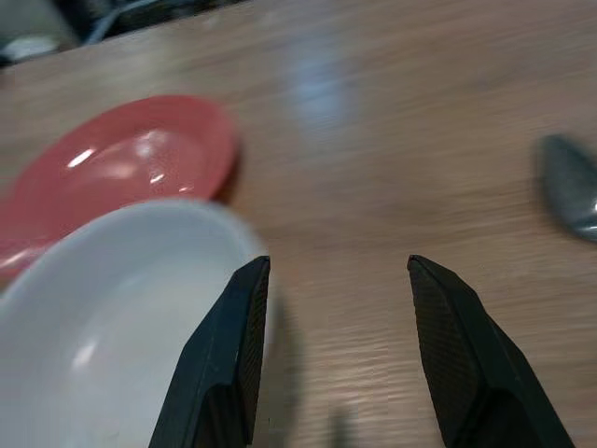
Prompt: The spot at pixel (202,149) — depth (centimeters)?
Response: 31.2

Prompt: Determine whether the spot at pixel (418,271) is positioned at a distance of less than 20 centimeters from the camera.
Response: Yep

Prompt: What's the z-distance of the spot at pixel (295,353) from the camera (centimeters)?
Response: 18.8

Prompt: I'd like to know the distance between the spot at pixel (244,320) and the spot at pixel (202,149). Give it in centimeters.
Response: 25.6

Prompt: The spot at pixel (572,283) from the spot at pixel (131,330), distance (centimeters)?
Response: 22.9

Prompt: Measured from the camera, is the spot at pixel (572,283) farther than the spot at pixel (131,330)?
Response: Nope

